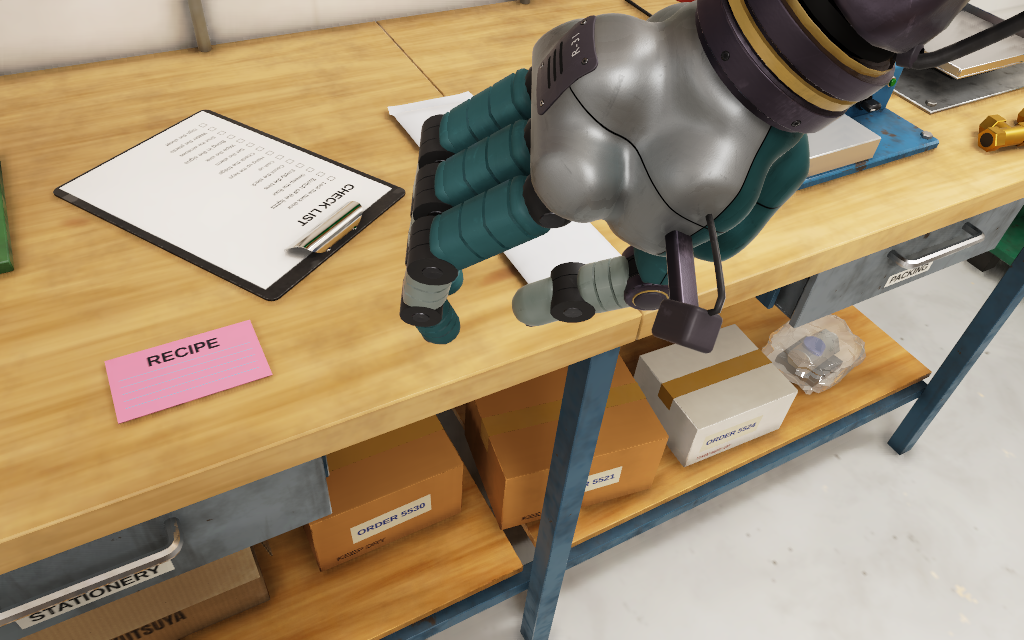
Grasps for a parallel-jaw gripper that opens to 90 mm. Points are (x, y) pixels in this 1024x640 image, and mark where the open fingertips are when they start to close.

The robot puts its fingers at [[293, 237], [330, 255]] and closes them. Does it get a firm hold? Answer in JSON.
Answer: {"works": true}

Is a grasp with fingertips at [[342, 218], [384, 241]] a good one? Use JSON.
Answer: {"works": false, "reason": "finger_hits_object"}

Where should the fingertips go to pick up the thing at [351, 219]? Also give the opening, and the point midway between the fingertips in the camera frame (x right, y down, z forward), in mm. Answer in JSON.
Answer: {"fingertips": [[312, 223], [348, 239]], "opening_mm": 48, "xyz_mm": [-195, -95, 809]}

